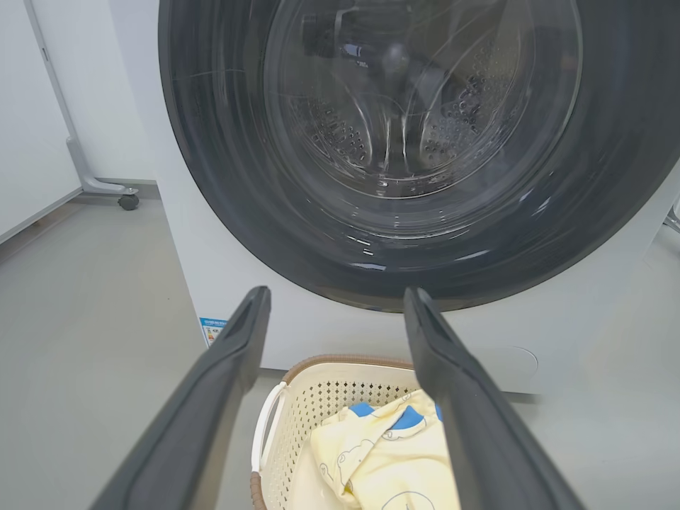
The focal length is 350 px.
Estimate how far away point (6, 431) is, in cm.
51.1
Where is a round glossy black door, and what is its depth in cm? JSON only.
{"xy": [223, 177], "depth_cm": 36.5}
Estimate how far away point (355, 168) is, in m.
0.41
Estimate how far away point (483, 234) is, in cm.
37.1
